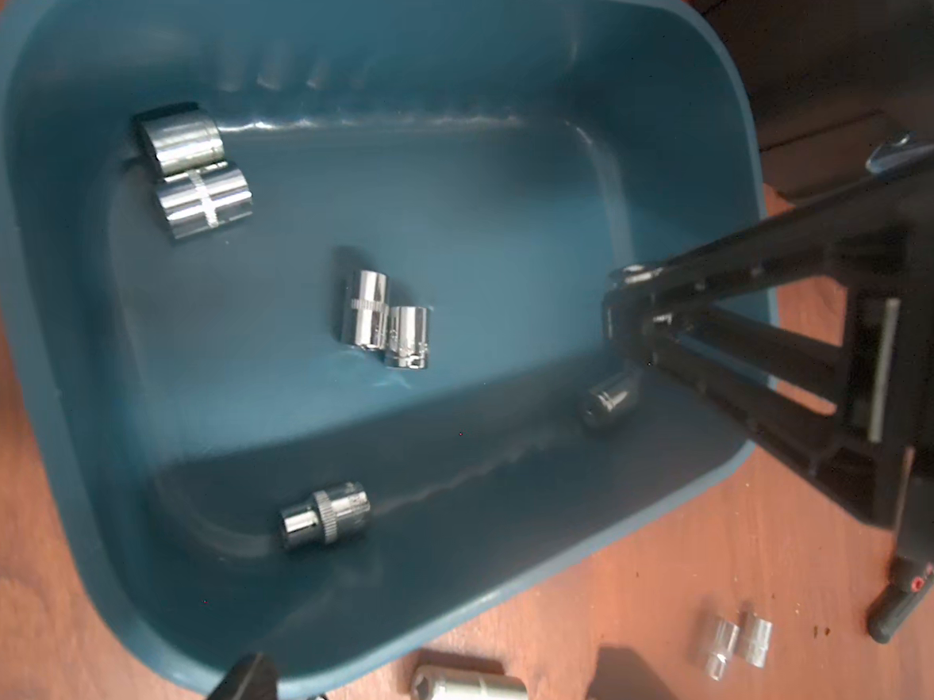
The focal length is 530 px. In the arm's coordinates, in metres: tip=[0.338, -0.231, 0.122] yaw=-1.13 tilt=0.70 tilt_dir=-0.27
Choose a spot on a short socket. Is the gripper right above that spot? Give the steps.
Short socket: at (408, 318)
Where the gripper would land: (309, 535)
Error right in the image ≈ 0.035 m
Error up in the image ≈ 0.069 m
Image right, in the arm's axes = (cos(yaw), sin(yaw)) = (cos(-1.13), sin(-1.13)) = (0.427, -0.904)
Image up, in the arm's axes = (-sin(yaw), cos(yaw)) = (0.904, 0.427)
Move = error right × image right + error up × image up = 0.035 × (0.427, -0.904) + 0.069 × (0.904, 0.427) = (0.077, -0.002) m
Goal = tip + move = (0.338, -0.231) + (0.077, -0.002) = (0.415, -0.233) m
Length of the move = √(0.077² + (-0.002)²) = 0.077 m
Lined up (within 0.02 m)? 0.077 ≥ 0.02, so no
